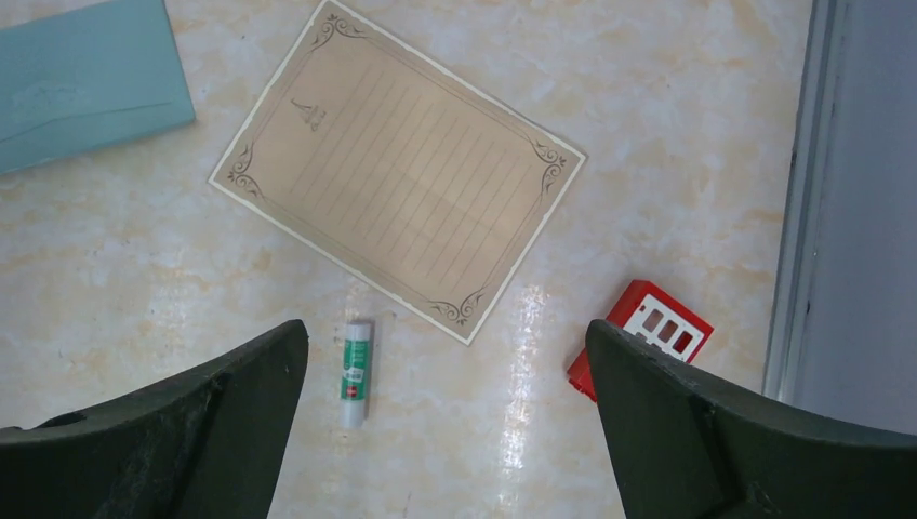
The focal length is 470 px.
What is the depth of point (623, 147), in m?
0.390
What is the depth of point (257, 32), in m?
0.384
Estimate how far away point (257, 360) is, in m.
0.109
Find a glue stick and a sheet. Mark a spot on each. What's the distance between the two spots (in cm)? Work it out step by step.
Glue stick: pixel (358, 340), depth ≈ 36.9 cm
Sheet: pixel (380, 157), depth ≈ 38.6 cm
Gap across the image ≈ 14.9 cm
Depth gap = 38.6 - 36.9 = 1.7 cm
Total distance = √(gap across the image² + depth gap²) = √(14.9² + 1.7²) = 15.0 cm
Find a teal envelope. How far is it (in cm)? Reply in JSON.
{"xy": [93, 89], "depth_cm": 38.1}
